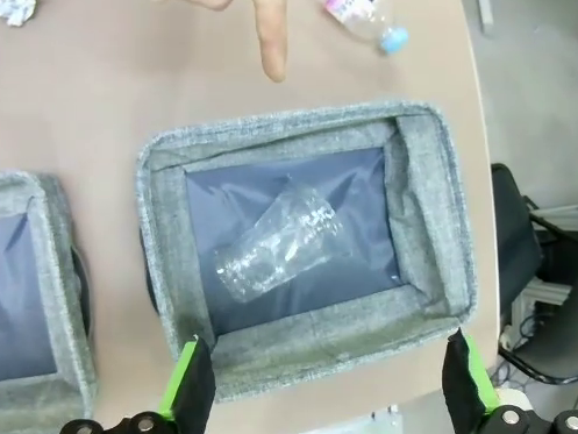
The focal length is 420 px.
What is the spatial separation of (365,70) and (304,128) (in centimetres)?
14.1

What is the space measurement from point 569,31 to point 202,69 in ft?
7.777

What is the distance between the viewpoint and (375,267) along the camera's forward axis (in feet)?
1.449

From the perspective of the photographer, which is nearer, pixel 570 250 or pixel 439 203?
pixel 439 203

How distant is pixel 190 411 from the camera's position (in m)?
0.108

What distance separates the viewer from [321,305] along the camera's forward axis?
0.425 m

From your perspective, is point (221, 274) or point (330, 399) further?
point (330, 399)

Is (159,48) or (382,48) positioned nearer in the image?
(159,48)

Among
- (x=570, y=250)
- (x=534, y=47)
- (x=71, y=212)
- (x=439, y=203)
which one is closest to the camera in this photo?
(x=71, y=212)

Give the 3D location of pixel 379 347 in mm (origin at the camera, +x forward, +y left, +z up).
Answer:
(367, -83, -118)

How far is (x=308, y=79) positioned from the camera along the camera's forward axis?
0.427 meters

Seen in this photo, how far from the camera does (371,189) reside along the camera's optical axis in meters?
0.439

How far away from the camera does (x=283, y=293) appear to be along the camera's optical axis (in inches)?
16.27

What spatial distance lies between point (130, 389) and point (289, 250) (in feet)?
0.692

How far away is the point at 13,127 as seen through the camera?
0.340 metres

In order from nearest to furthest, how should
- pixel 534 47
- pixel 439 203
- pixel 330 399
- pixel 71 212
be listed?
pixel 71 212 < pixel 439 203 < pixel 330 399 < pixel 534 47

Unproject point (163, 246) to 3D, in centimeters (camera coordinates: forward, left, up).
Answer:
(36.2, 11.1, -2.5)

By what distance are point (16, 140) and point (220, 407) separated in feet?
1.097

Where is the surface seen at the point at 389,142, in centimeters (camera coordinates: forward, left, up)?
(43.5, -10.5, 7.9)

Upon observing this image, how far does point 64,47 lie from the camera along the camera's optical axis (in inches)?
13.88

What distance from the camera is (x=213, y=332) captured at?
38.9 cm

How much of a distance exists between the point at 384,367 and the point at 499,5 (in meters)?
1.912

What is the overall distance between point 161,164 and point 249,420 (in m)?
0.272
